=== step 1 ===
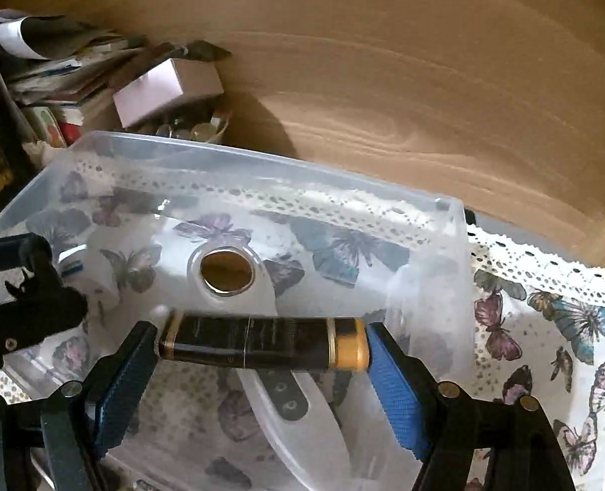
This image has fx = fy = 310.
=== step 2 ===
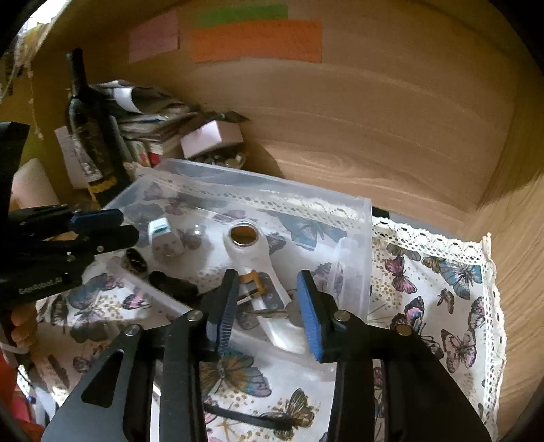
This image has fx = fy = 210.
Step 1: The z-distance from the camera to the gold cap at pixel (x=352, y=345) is 10.6 centimeters.
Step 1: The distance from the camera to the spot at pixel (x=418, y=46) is 19.4 centimeters.
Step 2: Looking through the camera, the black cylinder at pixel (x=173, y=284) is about 18.1 centimeters away.
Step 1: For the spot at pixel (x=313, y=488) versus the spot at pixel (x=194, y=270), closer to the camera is the spot at pixel (x=313, y=488).
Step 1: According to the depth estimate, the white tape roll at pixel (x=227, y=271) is 15.4 centimeters from the camera.
